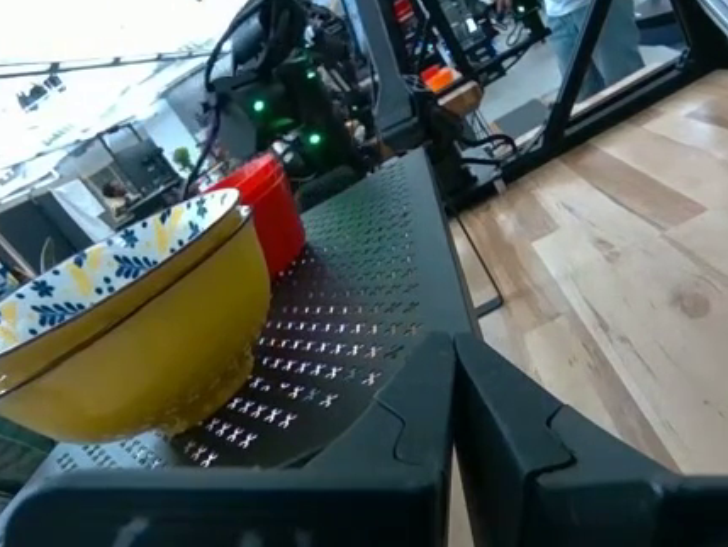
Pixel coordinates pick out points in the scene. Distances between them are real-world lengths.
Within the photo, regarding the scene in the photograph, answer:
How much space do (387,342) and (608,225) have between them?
14.75 inches

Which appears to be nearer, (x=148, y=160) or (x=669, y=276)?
(x=669, y=276)

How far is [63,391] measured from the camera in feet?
0.647

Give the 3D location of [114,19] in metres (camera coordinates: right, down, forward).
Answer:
(-2.084, -2.133, 4.745)

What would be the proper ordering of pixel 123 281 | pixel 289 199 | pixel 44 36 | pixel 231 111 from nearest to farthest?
1. pixel 123 281
2. pixel 289 199
3. pixel 231 111
4. pixel 44 36

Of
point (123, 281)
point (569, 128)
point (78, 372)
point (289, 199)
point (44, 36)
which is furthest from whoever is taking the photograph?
point (44, 36)

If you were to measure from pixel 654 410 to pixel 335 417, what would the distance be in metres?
0.214

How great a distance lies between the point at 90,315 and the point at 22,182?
5.564 meters

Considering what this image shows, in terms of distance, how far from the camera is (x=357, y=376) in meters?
0.187

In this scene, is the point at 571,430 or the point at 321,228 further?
the point at 321,228

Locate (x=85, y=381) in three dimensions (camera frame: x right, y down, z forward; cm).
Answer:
(-9.5, 3.7, 19.7)

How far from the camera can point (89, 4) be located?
4.674 meters

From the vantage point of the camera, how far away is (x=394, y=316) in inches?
8.18

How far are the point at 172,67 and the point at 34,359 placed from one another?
17.489 ft

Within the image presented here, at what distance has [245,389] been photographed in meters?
0.232

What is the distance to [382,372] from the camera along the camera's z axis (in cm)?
17.9

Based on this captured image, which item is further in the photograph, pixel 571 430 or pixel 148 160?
pixel 148 160

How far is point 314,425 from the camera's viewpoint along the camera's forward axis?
176mm

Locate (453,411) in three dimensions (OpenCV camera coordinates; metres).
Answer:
(0.013, 0.020, 0.078)

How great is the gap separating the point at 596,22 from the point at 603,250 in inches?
14.76

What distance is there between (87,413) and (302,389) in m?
0.078

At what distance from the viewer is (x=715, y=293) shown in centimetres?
34.1

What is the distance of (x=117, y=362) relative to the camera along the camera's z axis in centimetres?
19.7
